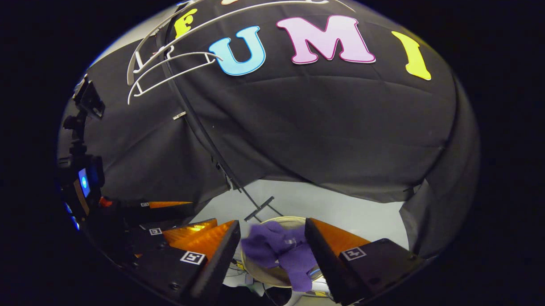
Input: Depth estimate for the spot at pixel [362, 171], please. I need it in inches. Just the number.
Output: 27.9
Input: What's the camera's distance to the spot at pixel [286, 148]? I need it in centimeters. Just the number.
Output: 80.7
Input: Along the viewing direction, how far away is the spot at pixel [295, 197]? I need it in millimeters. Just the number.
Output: 995
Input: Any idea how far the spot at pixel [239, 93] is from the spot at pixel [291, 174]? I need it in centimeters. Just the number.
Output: 72.7
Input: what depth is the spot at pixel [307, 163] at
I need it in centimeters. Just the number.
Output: 83.6
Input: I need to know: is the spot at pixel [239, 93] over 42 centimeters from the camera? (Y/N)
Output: Y
